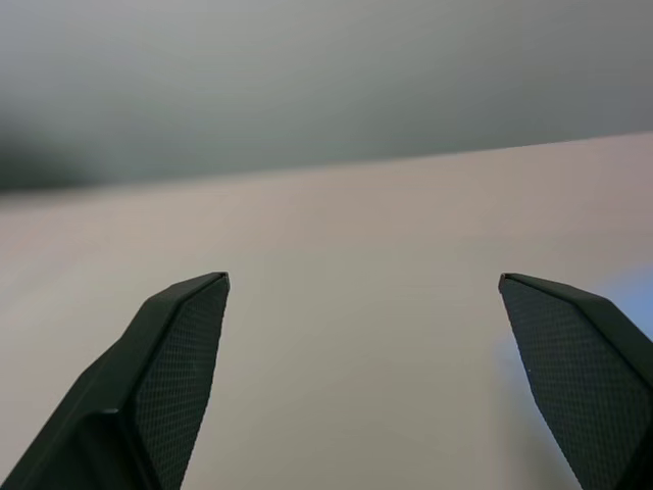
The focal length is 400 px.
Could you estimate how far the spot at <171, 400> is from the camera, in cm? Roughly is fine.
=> about 7 cm
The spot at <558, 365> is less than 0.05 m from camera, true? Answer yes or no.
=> no
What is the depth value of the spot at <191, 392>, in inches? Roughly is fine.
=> about 3 in
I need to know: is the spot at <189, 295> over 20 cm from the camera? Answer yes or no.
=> no
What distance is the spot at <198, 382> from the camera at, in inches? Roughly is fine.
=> about 3 in
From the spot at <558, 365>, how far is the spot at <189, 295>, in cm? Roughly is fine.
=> about 7 cm
